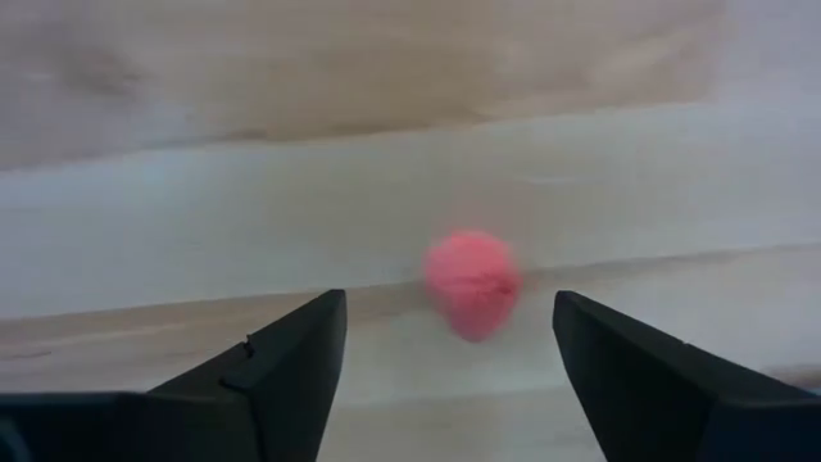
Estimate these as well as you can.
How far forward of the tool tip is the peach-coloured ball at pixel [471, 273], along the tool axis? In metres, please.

0.016

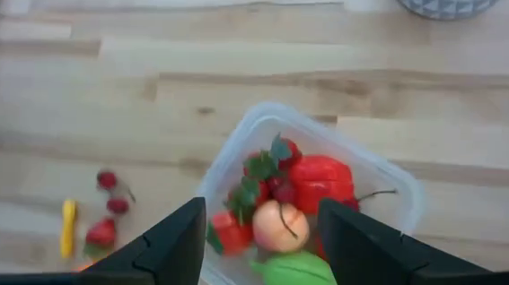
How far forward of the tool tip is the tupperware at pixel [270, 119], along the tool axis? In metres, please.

0.239

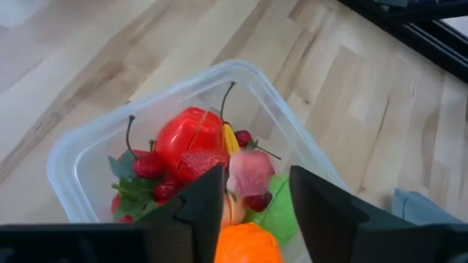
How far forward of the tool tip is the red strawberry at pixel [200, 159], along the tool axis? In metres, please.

0.060

